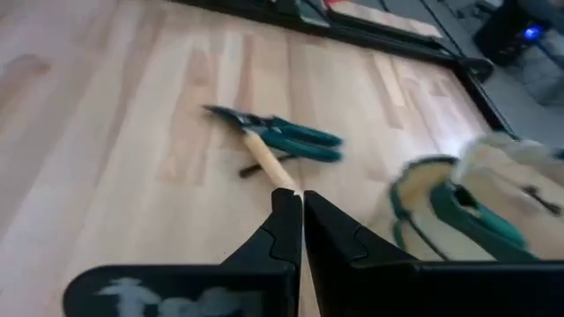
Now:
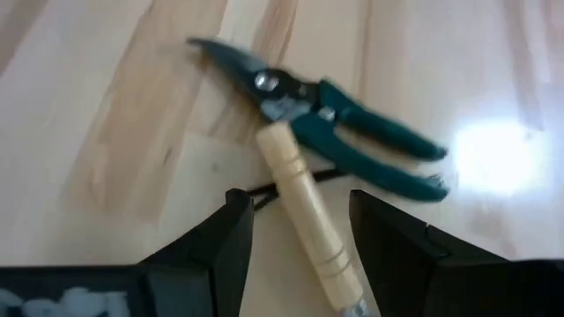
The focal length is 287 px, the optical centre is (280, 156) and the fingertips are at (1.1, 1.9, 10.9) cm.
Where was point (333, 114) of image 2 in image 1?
[280, 130]
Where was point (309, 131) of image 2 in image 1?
[270, 139]
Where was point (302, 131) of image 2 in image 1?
[266, 138]
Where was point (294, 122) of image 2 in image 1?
[262, 135]
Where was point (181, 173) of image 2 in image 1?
[210, 165]
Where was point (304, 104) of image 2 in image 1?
[265, 127]
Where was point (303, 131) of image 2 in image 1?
[267, 139]
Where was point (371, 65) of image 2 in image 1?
[297, 107]
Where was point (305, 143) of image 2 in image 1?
[269, 144]
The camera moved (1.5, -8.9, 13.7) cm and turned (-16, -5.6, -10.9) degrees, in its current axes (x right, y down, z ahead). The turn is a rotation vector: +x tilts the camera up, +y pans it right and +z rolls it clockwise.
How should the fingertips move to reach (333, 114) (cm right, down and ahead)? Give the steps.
In image 1: (280, 130)
Lens distortion: small
Corrected for the turn = (280, 130) rotated by (16, 5.6, 10.9) degrees = (322, 48)
Shift in y = 48 − 114 = -66 px
Pixels from centre = 48 − 156 = -108 px
Depth = (focal length × move down − pixels from centre × move ahead) ÷ shift = (287 × (-8.9) − (-108) × 13.7) ÷ (-66) = (-2554.3 − (-1479.6)) ÷ (-66) = -1074.7 ÷ (-66) = 16.3 cm
Right of the camera = (x − centre x) × depth ÷ focal length = (333 − 280) × 16.3 ÷ 287 = 3.0 cm
Down from the camera = (y − centre y) × depth ÷ focal length = (114 − 156) × 16.3 ÷ 287 = -2.4 cm
From the fingertips = (right, down, depth) − fingertips = (3.0, -2.4, 16.3) − (1.1, 1.9, 10.9) = (1.9, -4.3, 5.4) cm
Between the fingers? no
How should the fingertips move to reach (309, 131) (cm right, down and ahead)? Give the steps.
In image 1: (270, 139)
Lens distortion: small
Corrected for the turn = (270, 139) rotated by (16, 5.6, 10.9) degrees = (310, 56)
Shift in y = 56 − 131 = -75 px
Pixels from centre = 56 − 156 = -100 px
Depth = (focal length × move down − pixels from centre × move ahead) ÷ shift = (287 × (-8.9) − (-100) × 13.7) ÷ (-75) = (-2554.3 − (-1370)) ÷ (-75) = -1184.3 ÷ (-75) = 15.8 cm
Right of the camera = (x − centre x) × depth ÷ focal length = (309 − 280) × 15.8 ÷ 287 = 1.6 cm
Down from the camera = (y − centre y) × depth ÷ focal length = (131 − 156) × 15.8 ÷ 287 = -1.4 cm
From the fingertips = (right, down, depth) − fingertips = (1.6, -1.4, 15.8) − (1.1, 1.9, 10.9) = (0.5, -3.3, 4.9) cm
Between the fingers? no
